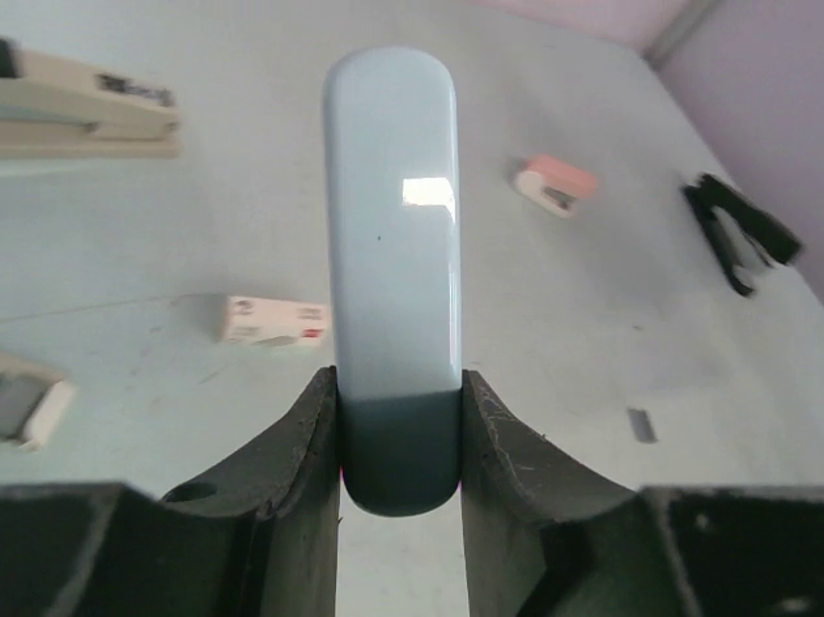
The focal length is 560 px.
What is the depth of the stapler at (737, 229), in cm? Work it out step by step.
Real size ≈ 13.1 cm
Edges: (697, 179), (768, 267)
Size in the image = √((768 − 697)² + (267 − 179)²) = 113 px
Distance = focal length × real size / size in the image = 560 × 13.1 / 113 = 64.9 cm
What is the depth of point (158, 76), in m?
0.388
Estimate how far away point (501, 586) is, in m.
0.086
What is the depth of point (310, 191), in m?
0.396
